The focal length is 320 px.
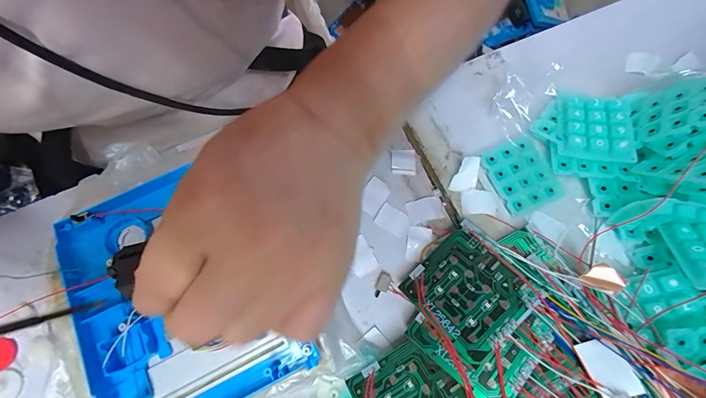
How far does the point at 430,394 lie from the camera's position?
8.11 inches

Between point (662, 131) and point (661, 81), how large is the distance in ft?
0.236

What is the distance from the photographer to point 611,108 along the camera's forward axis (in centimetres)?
24.8

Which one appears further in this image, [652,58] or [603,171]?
[652,58]

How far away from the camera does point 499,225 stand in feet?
0.829

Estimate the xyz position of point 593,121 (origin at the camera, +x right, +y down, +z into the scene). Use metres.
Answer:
(0.183, -0.059, 0.246)

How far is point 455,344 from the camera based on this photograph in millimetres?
213

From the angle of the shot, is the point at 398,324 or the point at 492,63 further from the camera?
the point at 492,63

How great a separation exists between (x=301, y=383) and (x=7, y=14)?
0.259 metres

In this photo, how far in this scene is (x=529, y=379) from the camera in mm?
196

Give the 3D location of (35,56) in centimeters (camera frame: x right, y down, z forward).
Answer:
(-17.0, -7.6, 17.3)

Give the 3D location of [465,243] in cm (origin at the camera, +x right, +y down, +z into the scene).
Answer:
(8.4, 3.3, 24.0)

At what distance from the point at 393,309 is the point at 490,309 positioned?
0.071 m

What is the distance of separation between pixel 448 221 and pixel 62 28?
27.8 centimetres

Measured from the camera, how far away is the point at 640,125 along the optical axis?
0.799 feet

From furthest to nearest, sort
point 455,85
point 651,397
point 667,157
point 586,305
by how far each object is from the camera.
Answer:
1. point 455,85
2. point 667,157
3. point 586,305
4. point 651,397

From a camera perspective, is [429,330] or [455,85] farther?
[455,85]

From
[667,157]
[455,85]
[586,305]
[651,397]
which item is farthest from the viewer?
[455,85]

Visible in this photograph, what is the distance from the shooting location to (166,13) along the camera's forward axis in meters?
0.185

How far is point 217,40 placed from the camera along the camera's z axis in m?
0.212

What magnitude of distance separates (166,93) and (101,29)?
5.9 cm

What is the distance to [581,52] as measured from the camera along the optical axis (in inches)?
12.41

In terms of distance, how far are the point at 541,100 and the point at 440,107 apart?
0.084 m
